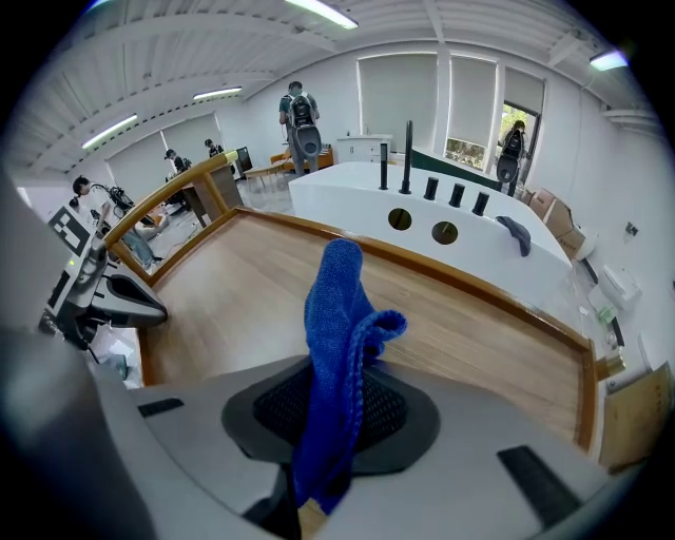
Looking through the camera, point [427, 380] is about 63 mm away.
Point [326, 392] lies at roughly 79 mm from the camera.
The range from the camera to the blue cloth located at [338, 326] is 92 mm.
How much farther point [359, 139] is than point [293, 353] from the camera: 2281 mm.
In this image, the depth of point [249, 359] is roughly 118 mm.
